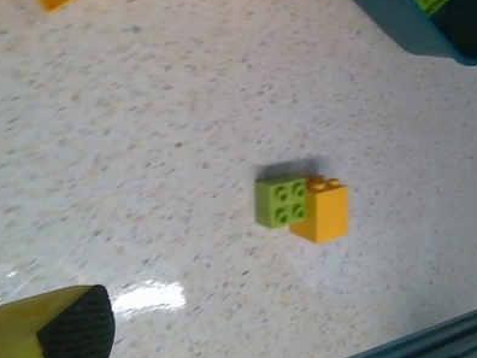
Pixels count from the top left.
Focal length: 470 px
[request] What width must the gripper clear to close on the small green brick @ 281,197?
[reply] 3.6 cm
